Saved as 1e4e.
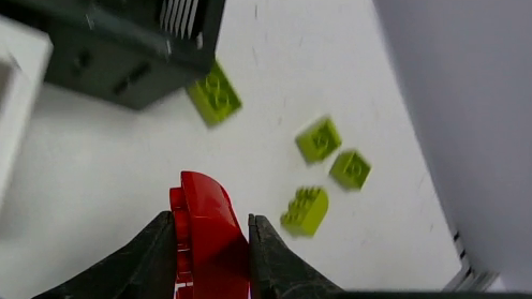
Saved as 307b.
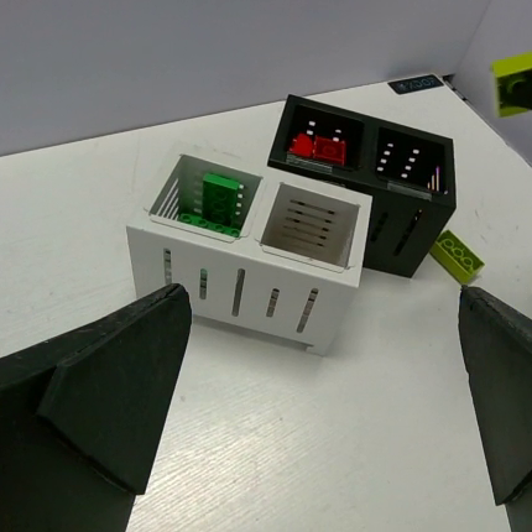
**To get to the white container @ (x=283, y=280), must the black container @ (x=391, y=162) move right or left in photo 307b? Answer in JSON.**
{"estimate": "left"}

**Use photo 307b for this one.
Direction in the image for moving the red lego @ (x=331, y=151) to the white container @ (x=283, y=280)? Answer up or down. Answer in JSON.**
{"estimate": "down"}

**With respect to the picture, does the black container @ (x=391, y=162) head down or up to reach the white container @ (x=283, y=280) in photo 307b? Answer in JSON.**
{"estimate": "down"}

